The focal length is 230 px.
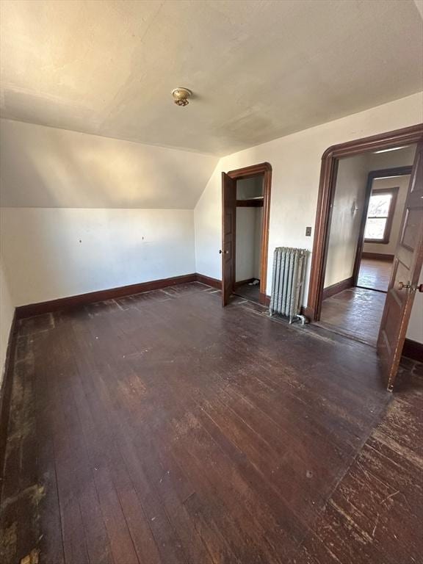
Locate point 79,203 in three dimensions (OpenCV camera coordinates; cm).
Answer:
(-198, -118, 345)

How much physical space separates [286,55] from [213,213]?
2.94 meters

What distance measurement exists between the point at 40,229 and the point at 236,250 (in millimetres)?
3111

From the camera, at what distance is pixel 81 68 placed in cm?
150

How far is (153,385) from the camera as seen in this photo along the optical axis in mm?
1956

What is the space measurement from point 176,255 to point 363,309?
3.38m

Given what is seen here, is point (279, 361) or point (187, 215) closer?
point (279, 361)

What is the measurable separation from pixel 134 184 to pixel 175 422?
11.0ft

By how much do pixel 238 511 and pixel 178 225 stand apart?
167 inches

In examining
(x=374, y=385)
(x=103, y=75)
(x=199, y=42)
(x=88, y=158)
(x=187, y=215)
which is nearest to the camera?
(x=199, y=42)

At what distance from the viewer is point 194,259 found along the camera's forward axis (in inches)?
196

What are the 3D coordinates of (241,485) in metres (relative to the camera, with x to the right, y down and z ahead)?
(0.16, 1.08, 1.22)

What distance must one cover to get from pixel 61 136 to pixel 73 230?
4.36 ft

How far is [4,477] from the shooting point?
4.19 feet

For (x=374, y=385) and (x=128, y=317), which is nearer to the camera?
(x=374, y=385)

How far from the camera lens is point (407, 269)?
5.98ft

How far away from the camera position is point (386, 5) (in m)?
1.09

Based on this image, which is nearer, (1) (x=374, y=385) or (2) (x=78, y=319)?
(1) (x=374, y=385)

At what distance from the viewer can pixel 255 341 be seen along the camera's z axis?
2.61 meters

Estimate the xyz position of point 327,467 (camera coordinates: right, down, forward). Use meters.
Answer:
(0.65, 1.05, 1.30)

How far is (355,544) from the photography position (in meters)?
0.99

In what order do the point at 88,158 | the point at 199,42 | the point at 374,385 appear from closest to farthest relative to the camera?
1. the point at 199,42
2. the point at 374,385
3. the point at 88,158

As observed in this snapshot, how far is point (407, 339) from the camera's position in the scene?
7.53ft
